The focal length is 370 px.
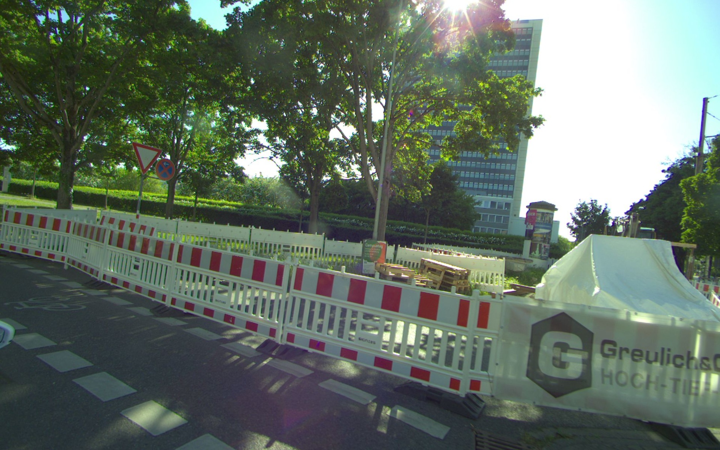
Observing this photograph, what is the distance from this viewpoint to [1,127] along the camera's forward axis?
25026mm

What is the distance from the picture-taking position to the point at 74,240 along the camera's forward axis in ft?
25.7

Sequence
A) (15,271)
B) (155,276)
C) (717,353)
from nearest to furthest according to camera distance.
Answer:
1. (717,353)
2. (15,271)
3. (155,276)

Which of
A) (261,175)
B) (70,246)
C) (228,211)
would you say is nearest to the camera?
(70,246)

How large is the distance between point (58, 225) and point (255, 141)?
11691mm

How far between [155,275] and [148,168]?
2721 mm

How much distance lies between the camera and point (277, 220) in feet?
112

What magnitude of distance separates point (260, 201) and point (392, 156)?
4577 centimetres

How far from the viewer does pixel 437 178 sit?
25209 millimetres

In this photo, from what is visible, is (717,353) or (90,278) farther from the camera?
(90,278)

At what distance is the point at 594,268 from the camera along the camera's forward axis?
10.6 m

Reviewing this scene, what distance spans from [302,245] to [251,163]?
42.1 ft

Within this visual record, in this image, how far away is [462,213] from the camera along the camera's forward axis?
44.0m

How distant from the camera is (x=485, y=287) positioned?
35.0ft

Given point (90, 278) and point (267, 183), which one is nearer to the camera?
point (90, 278)

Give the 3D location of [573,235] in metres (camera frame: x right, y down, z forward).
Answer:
(24.16, 0.02, 42.20)

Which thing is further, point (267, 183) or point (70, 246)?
point (267, 183)

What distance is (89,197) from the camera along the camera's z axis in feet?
132

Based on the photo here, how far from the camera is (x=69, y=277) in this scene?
7266mm

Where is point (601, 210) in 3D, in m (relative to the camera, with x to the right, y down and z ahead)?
(25.80, -2.59, 39.81)

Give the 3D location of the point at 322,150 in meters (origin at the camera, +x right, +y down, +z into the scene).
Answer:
(-1.72, -3.58, 16.23)

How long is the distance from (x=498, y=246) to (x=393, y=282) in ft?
75.0

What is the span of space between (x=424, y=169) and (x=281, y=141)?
7.27m
